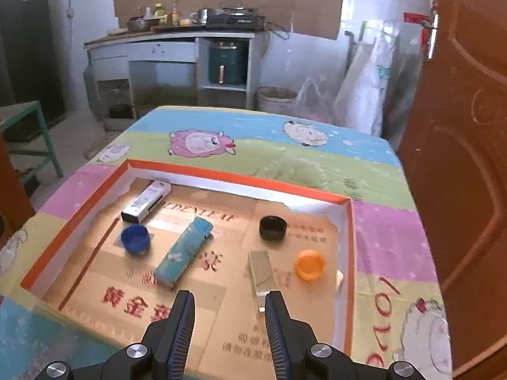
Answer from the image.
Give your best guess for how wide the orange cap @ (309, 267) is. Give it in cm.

I'd say 2.9cm.

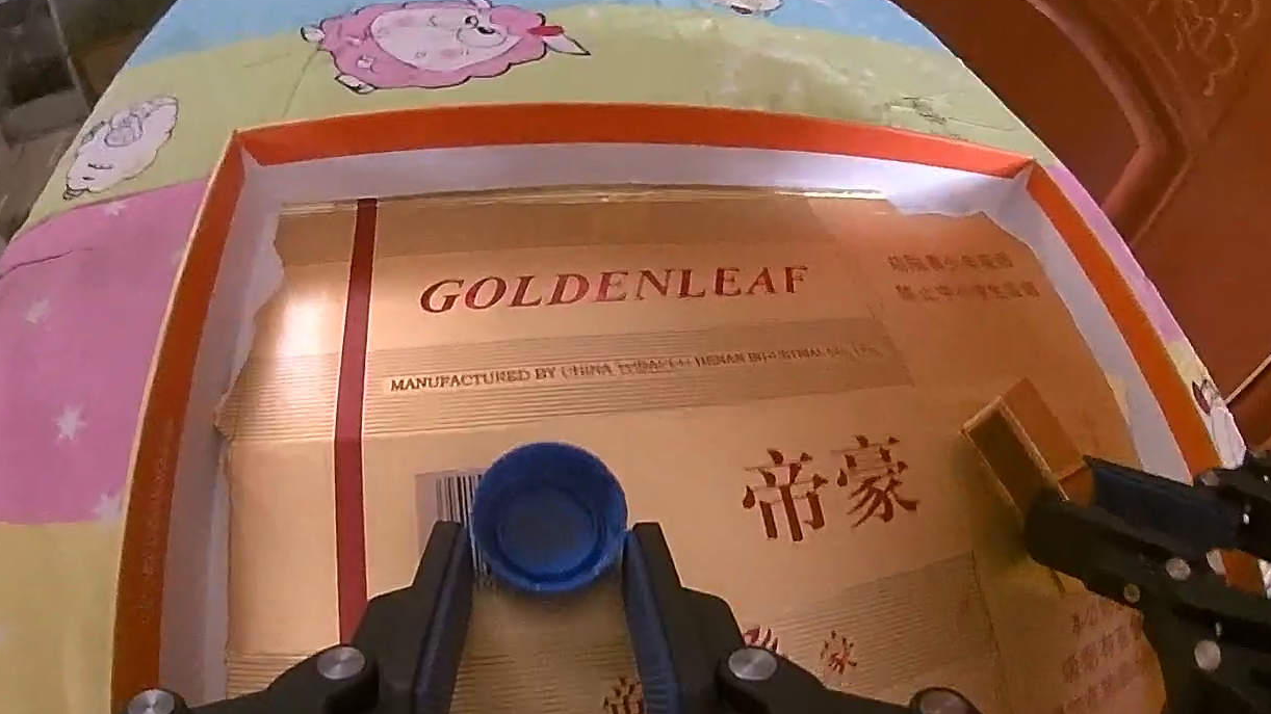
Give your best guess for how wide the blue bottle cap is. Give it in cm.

I'd say 2.9cm.

